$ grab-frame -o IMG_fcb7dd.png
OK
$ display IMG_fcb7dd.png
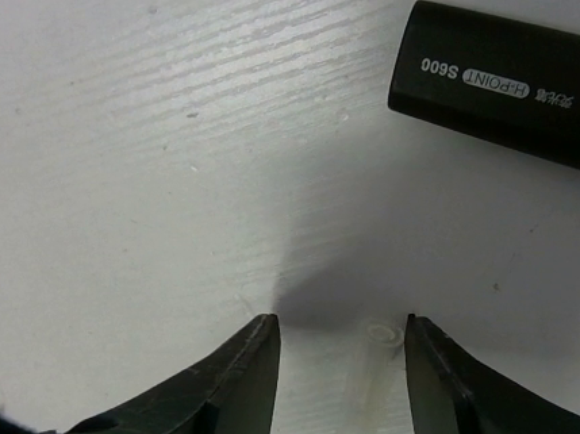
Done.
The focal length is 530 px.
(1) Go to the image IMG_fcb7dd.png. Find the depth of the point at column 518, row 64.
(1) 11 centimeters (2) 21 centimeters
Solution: 1
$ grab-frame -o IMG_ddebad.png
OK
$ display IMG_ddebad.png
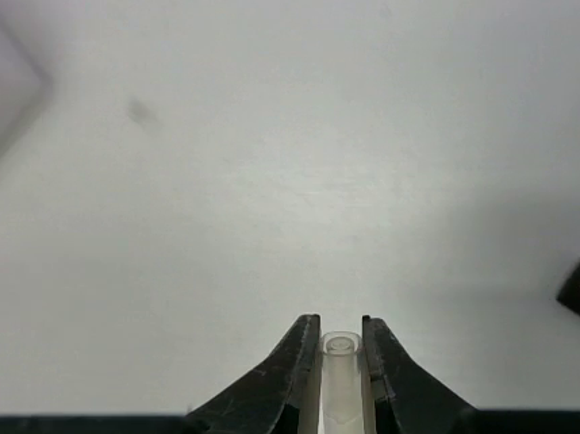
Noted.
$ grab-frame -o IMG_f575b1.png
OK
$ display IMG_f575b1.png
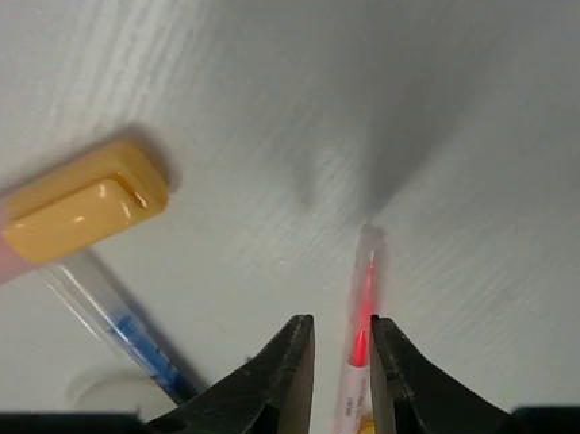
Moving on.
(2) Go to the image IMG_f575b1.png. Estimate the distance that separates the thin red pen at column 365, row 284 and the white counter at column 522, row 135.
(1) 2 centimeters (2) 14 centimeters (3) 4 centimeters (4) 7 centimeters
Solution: 4
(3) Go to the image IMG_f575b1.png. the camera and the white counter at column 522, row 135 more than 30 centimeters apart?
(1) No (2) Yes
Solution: 1
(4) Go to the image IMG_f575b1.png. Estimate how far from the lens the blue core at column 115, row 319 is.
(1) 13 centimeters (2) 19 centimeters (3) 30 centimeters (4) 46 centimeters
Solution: 2
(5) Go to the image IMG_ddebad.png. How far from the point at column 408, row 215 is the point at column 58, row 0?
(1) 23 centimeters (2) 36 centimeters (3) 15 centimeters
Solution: 1
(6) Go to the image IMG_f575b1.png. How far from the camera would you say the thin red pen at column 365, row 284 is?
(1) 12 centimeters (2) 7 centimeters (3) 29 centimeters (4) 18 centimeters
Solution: 4
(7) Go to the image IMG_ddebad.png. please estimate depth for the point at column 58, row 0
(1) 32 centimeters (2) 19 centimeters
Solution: 1
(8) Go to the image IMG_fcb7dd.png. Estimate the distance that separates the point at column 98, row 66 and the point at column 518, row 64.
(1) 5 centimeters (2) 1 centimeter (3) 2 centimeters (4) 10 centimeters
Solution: 4
